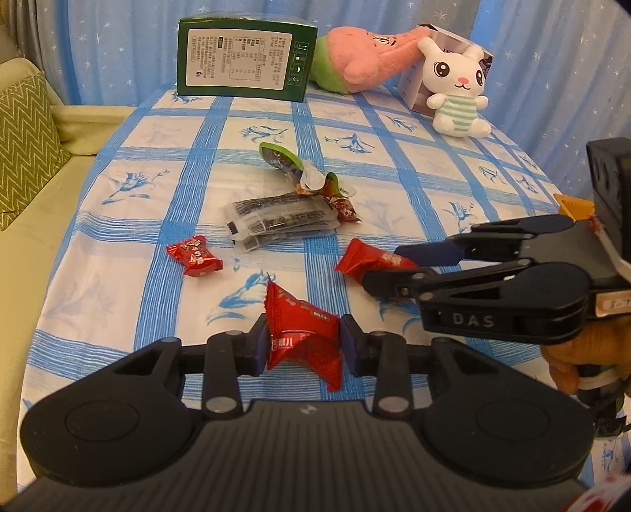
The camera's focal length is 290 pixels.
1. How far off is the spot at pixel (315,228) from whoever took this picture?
23.3 centimetres
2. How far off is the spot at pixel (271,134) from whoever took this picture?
33.1 centimetres
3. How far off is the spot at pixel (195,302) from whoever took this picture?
18.2 centimetres
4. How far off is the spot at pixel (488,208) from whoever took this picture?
32.9 centimetres
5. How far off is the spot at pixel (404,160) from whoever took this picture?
35.5 centimetres
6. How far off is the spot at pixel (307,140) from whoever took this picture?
33.6 centimetres
